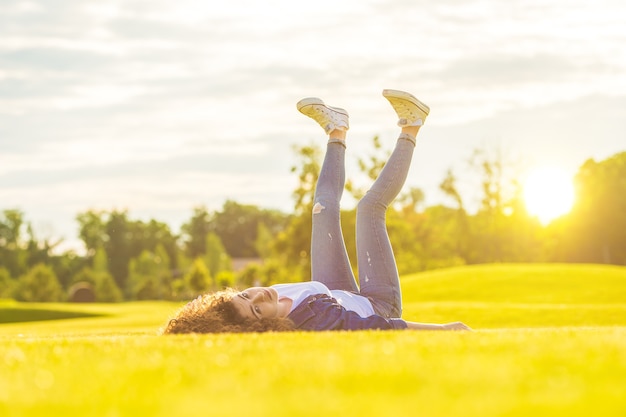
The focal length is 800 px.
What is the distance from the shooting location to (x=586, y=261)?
59.7 metres

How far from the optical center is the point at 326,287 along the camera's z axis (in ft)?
22.7

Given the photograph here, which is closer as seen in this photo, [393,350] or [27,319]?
[393,350]

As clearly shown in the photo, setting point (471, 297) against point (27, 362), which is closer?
point (27, 362)

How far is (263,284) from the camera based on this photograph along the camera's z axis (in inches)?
2254

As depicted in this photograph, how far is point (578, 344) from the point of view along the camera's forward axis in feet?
14.5

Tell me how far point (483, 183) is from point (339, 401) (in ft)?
180

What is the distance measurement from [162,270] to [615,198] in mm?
42384

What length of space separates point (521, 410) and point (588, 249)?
198 feet

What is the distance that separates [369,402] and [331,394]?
217 millimetres

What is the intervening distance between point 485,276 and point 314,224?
67.3 feet

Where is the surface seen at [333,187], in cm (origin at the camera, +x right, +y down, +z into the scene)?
(20, -21, 796)

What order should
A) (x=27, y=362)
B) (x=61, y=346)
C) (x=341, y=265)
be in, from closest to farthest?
(x=27, y=362), (x=61, y=346), (x=341, y=265)

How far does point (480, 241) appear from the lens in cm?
5759

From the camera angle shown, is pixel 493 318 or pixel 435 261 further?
pixel 435 261

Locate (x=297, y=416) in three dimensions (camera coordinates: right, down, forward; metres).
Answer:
(-0.05, 0.62, 2.39)

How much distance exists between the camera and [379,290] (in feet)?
24.2

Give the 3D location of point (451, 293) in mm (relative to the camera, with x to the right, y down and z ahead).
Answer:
(4366, 2680, 25344)

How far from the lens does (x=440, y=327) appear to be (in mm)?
6340

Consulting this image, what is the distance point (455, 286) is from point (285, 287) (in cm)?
2041

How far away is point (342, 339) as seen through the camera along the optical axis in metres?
4.74

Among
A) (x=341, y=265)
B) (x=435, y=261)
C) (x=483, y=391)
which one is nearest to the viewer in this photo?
(x=483, y=391)

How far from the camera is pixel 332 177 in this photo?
802 cm
